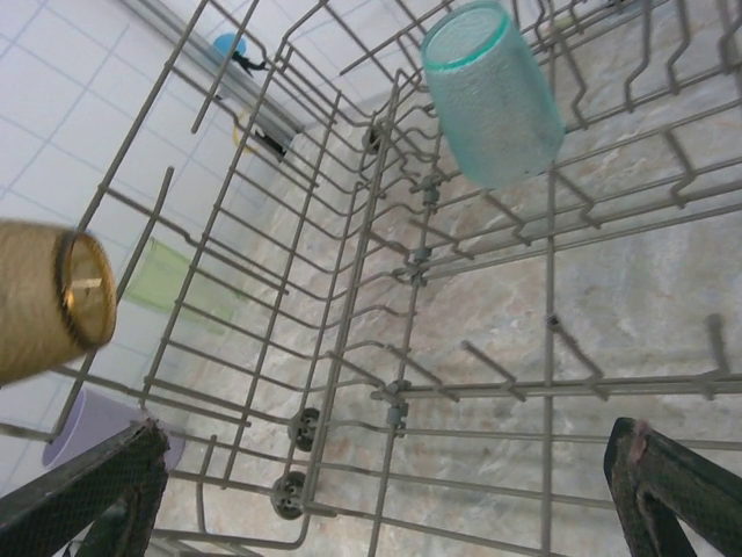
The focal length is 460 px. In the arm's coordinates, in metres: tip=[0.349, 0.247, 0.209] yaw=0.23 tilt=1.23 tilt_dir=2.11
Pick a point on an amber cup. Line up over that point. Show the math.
Amber cup: pixel (52, 296)
Going straight down, the gripper lands at: (663, 546)
Offset right in the image ≈ -0.111 m
Offset up in the image ≈ 0.062 m
Image right, in the arm's axes = (cos(yaw), sin(yaw)) = (cos(0.23), sin(0.23)) = (0.974, 0.228)
Image up, in the arm's axes = (-sin(yaw), cos(yaw)) = (-0.228, 0.974)
Move = offset right * image right + offset up * image up = -0.111 * (0.974, 0.228) + 0.062 * (-0.228, 0.974) = (-0.122, 0.035) m
Goal = tip + move = (0.349, 0.247) + (-0.122, 0.035) = (0.227, 0.282) m
Distance to move = sqrt((-0.122)^2 + 0.035^2) = 0.127 m
Already lined up (within 0.02 m)? 0.127 >= 0.02, so no
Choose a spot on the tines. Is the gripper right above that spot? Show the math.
Tines: pixel (550, 212)
Going straight down, the gripper lands at: (663, 546)
Offset right in the image ≈ -0.001 m
Offset up in the image ≈ 0.220 m
Image right, in the arm's axes = (cos(yaw), sin(yaw)) = (cos(0.23), sin(0.23)) = (0.974, 0.228)
Image up, in the arm's axes = (-sin(yaw), cos(yaw)) = (-0.228, 0.974)
Move = offset right * image right + offset up * image up = -0.001 * (0.974, 0.228) + 0.220 * (-0.228, 0.974) = (-0.051, 0.214) m
Goal = tip + move = (0.349, 0.247) + (-0.051, 0.214) = (0.298, 0.461) m
Distance to move = sqrt((-0.051)^2 + 0.214^2) = 0.220 m
Lined up (within 0.02 m)? 0.220 >= 0.02, so no
